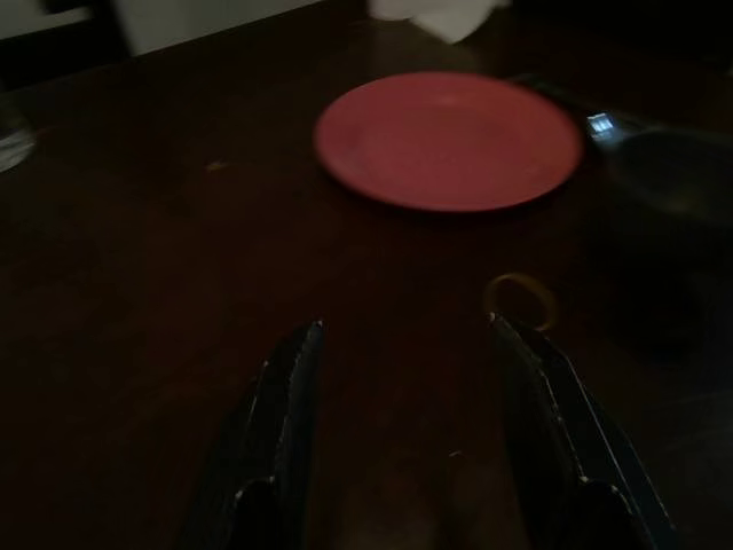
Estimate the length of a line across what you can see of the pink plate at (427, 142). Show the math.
Real size ~ 21.6 cm
Edges: (314, 142), (582, 142)
Size in pixels = 582 - 314 = 268 px
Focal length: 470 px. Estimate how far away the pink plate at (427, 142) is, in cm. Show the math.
Depth = focal length * real size / size in pixels = 470 * 21.6 / 268 = 37.9 cm
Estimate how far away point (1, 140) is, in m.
0.356
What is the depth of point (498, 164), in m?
0.366
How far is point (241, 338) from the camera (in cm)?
25.2
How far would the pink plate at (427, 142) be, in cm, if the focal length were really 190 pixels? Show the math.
Depth = focal length * real size / size in pixels = 190 * 21.6 / 268 = 15.3 cm
